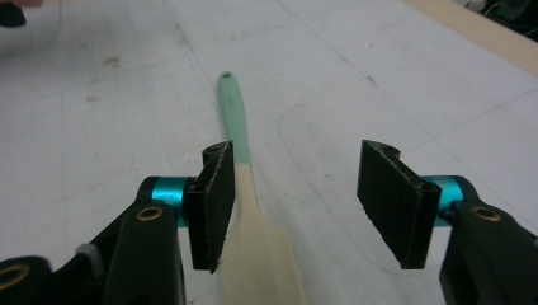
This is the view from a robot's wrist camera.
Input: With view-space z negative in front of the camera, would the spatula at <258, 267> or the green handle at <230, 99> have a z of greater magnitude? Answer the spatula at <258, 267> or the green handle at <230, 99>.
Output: the green handle
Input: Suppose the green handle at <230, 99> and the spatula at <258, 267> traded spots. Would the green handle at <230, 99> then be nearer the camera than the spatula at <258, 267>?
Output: yes
